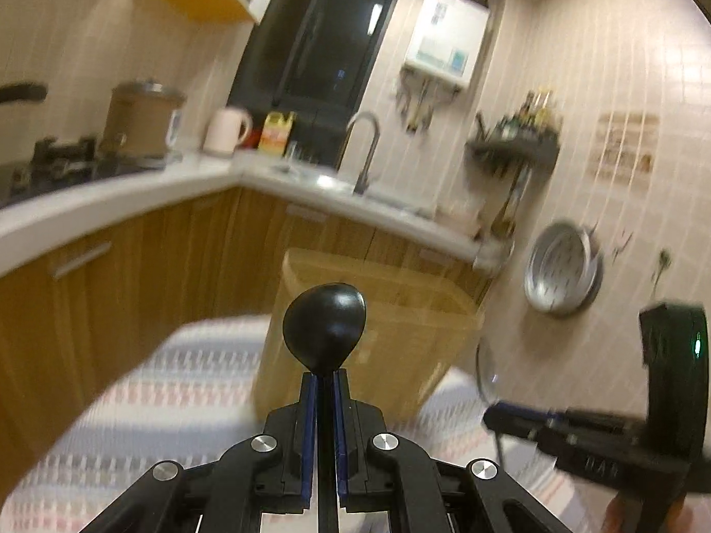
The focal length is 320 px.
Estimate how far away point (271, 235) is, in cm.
112.7
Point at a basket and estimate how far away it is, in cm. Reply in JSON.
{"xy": [404, 334], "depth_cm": 24.3}
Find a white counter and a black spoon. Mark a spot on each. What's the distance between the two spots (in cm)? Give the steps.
White counter: at (69, 215), depth: about 31.9 cm
Black spoon: at (325, 331), depth: about 12.4 cm
Difference across the image: about 38.3 cm
Depth difference = 31.9 - 12.4 = 19.5 cm
Straight-line distance = sqrt(difference across the image^2 + depth difference^2) = sqrt(38.3^2 + 19.5^2) = 43.0 cm
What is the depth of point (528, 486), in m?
0.284
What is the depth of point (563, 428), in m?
0.142
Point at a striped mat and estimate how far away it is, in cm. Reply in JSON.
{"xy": [146, 426], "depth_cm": 22.9}
